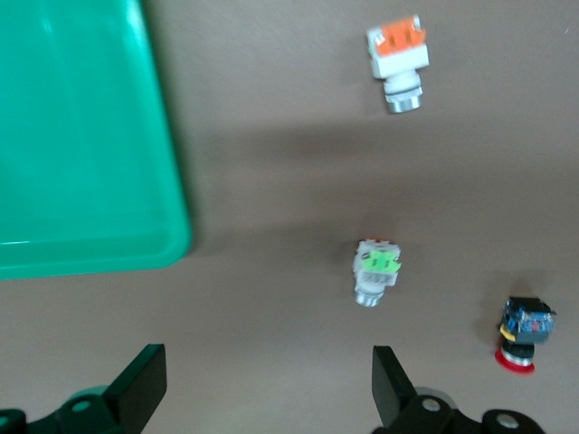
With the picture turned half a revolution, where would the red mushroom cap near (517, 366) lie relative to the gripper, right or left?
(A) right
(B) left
(B)
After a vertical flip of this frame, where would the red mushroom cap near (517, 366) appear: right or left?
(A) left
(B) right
(B)
